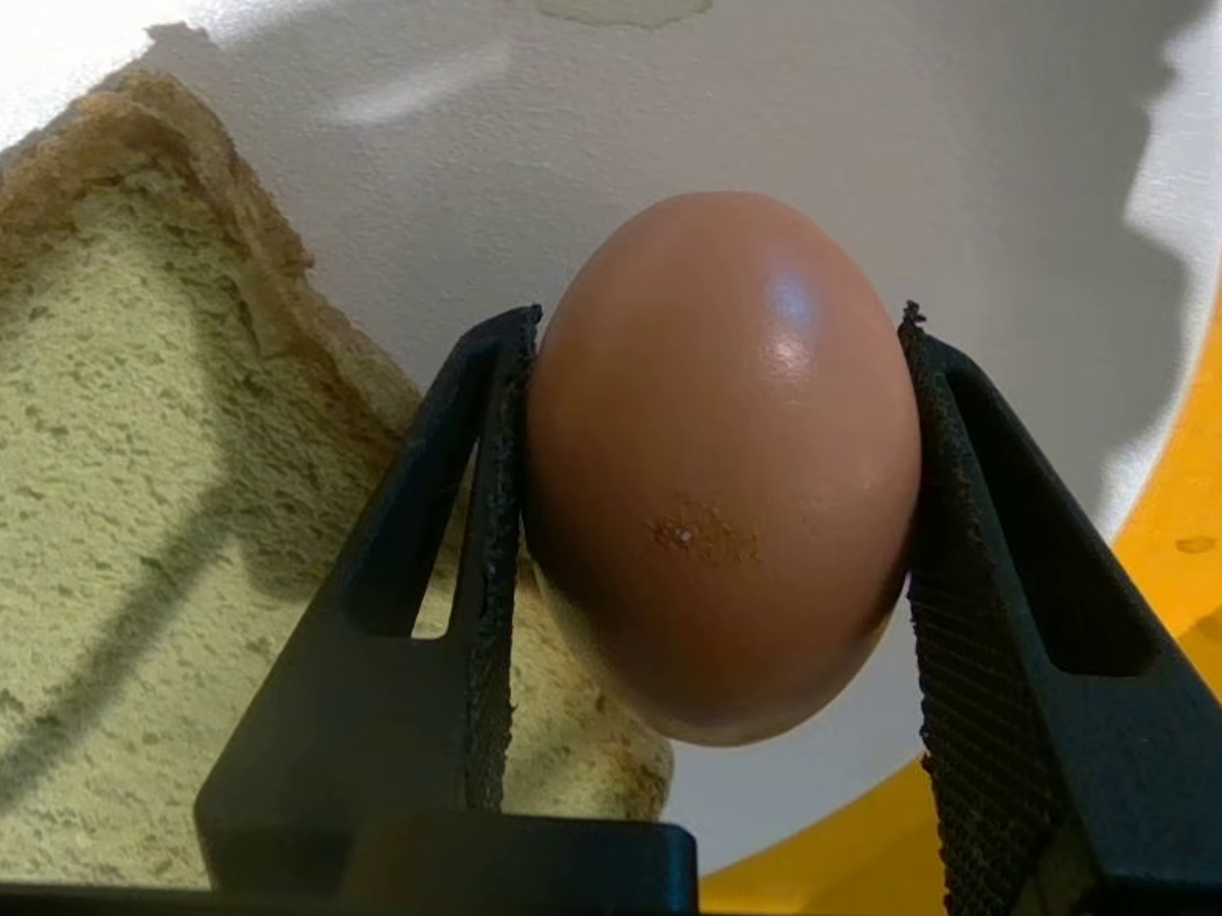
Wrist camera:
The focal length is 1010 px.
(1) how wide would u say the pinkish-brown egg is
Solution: 3.9 centimeters
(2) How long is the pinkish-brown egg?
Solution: 5.7 centimeters
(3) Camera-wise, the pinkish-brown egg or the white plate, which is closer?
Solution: the pinkish-brown egg
